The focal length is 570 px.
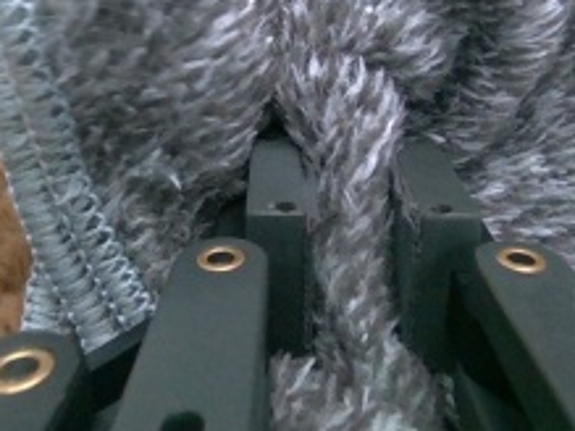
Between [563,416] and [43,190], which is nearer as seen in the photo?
[563,416]

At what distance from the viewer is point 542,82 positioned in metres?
0.104

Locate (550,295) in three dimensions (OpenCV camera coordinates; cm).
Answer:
(3.1, 0.9, 6.6)

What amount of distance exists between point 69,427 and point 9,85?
51 millimetres

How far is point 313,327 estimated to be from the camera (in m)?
0.088

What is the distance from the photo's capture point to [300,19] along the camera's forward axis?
0.304 feet

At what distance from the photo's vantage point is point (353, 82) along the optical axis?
0.093 meters

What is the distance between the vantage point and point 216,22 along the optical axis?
86 millimetres

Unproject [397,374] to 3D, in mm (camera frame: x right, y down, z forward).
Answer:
(16, 24, 86)

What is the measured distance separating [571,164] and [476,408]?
0.182 feet

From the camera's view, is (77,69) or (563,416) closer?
(563,416)

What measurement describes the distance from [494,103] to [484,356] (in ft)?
0.157

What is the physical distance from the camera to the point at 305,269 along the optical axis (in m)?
0.081

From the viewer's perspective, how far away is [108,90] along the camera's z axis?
0.088 m

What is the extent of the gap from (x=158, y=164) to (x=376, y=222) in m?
0.037

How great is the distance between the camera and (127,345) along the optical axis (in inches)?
2.92

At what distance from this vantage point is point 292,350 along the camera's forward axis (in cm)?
8.7

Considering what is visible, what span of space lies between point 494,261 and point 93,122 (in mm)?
63

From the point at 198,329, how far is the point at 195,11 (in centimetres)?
4.9

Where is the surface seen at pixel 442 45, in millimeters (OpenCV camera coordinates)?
(27, -29, 96)

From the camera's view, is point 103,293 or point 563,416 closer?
point 563,416
